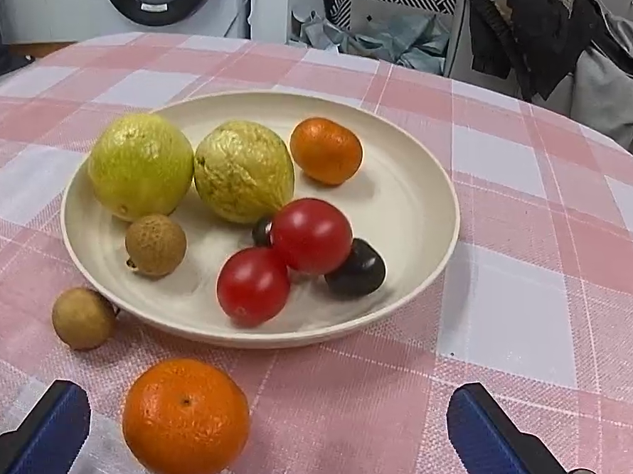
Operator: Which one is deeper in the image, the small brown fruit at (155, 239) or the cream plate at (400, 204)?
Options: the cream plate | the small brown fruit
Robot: the cream plate
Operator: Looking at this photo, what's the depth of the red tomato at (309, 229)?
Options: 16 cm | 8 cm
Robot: 16 cm
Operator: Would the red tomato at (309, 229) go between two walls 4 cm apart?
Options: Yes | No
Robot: Yes
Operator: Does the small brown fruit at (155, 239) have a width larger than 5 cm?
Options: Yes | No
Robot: No
